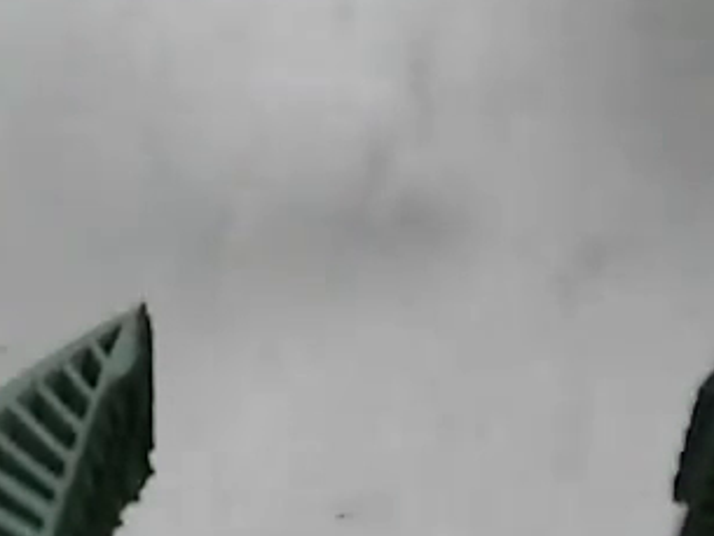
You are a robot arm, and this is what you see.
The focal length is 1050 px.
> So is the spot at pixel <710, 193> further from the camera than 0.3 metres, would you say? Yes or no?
no
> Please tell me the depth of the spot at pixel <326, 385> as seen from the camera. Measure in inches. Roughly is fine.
roughly 6 inches
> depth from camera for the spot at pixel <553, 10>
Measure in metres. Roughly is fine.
roughly 0.16 metres
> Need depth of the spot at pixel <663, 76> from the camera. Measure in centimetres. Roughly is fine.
roughly 16 centimetres
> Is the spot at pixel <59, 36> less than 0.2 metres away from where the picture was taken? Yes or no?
yes
